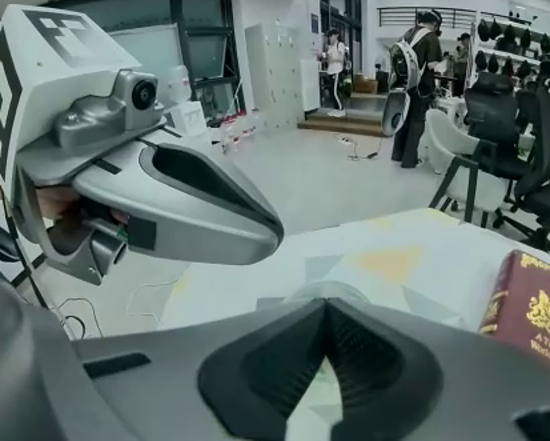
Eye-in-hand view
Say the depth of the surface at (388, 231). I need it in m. That's 0.286 m.
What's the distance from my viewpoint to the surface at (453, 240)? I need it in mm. 229 mm from the camera.
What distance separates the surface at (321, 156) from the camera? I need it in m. Around 2.310 m.
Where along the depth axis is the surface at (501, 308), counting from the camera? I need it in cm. About 10.6 cm from the camera.
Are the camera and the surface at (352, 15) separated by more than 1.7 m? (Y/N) Y
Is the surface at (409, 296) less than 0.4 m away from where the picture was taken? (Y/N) Y
